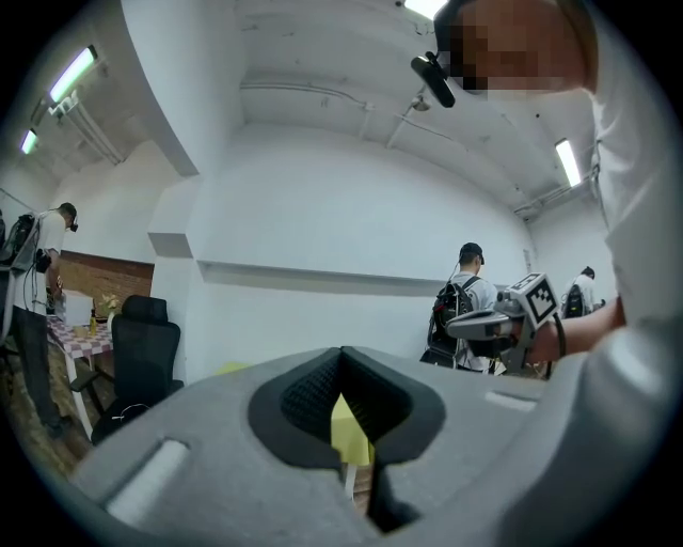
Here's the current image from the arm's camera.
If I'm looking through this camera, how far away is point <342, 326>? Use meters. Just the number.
1.278
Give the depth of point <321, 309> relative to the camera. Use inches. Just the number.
50.0
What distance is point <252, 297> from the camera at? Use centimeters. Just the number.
117.3
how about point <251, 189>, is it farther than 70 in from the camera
No
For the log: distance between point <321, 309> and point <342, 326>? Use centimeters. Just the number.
21.8
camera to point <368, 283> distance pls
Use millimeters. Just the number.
1394
